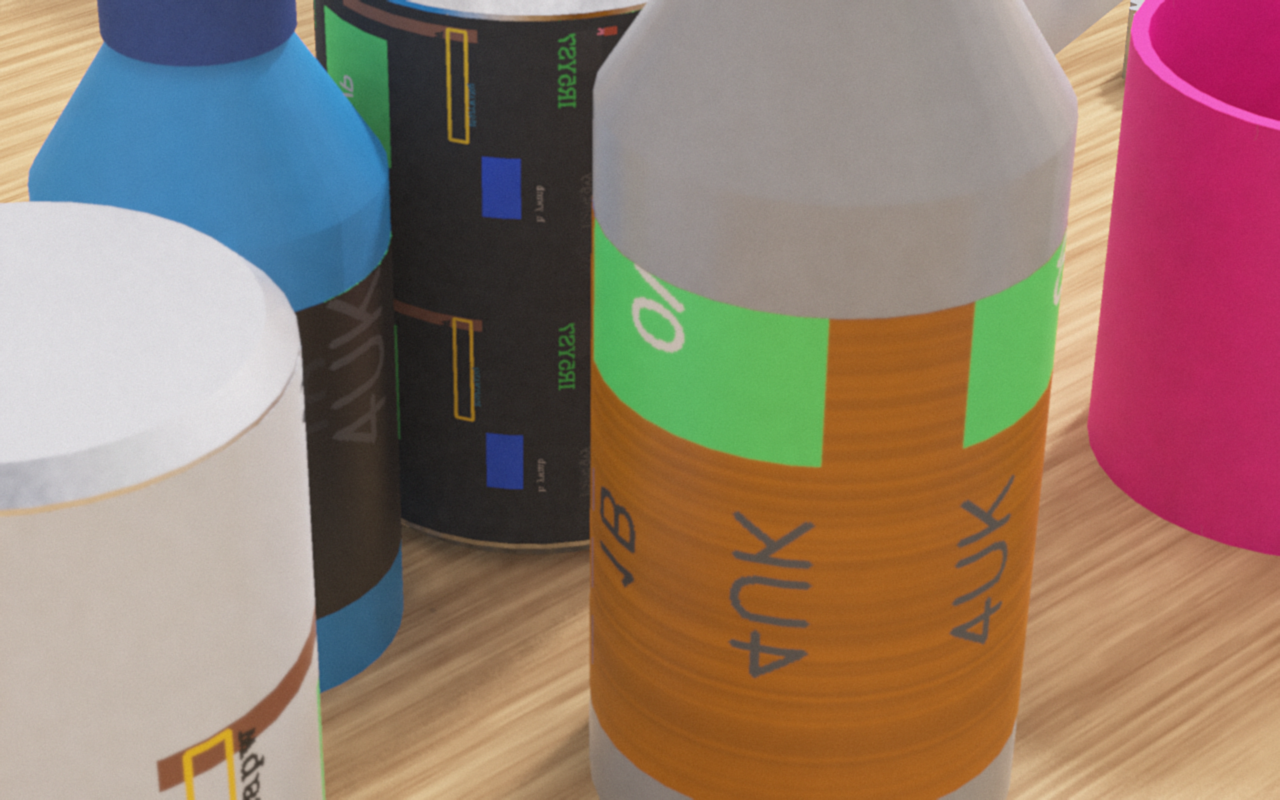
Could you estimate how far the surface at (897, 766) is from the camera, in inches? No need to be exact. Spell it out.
seventeen inches
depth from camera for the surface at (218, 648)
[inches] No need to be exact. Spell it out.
fourteen inches
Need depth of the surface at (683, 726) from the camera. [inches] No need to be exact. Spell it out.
seventeen inches
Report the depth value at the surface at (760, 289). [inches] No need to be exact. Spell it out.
fifteen inches
